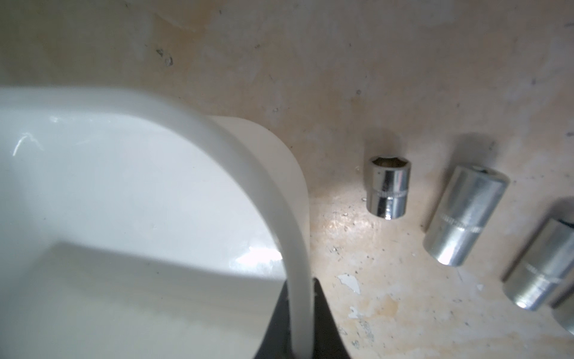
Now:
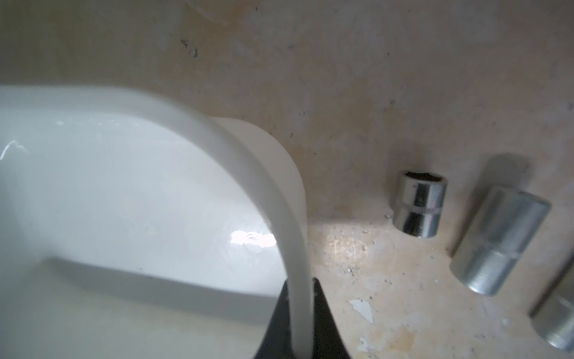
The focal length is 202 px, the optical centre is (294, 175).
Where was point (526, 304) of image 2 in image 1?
[499, 270]
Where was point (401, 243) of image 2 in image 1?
[379, 223]
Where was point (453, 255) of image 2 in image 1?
[426, 231]
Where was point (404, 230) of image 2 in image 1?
[375, 213]
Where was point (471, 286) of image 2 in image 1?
[439, 259]
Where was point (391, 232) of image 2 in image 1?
[368, 214]
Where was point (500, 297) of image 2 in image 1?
[473, 266]
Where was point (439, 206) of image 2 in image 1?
[404, 189]
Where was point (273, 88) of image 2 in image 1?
[246, 88]
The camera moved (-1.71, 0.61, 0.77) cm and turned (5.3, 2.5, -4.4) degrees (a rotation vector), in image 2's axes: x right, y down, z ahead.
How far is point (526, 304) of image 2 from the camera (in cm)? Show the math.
In image 1: (499, 270)
Lens distortion: small, but non-square pixels can throw off triangulation
Estimated depth ≈ 11.0 cm
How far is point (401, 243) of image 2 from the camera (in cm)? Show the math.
In image 1: (379, 223)
Lens distortion: small
Without the rotation = (379, 223) rotated by (-5.3, -2.5, 4.4) degrees = (366, 248)
Shift in x = 366 - 401 = -35 px
Pixels from centre = 366 - 294 = 72 px
Depth = (focal length × move right - pixels from centre × move ahead) / shift = (202 × (-1.71) - 72 × 0.77) / (-35) = (-345.42 - 55.44) / (-35) = -400.86 / (-35) = 11.5 cm
